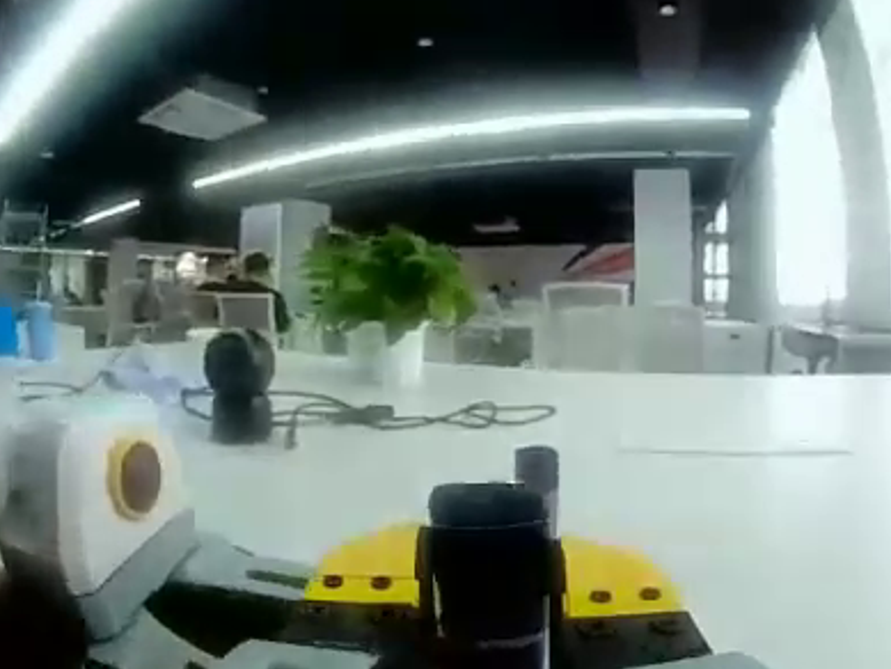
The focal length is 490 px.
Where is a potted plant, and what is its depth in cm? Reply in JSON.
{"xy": [392, 282], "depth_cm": 87.1}
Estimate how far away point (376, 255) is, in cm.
88.2
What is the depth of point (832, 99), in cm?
227.6
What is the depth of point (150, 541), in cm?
11.2
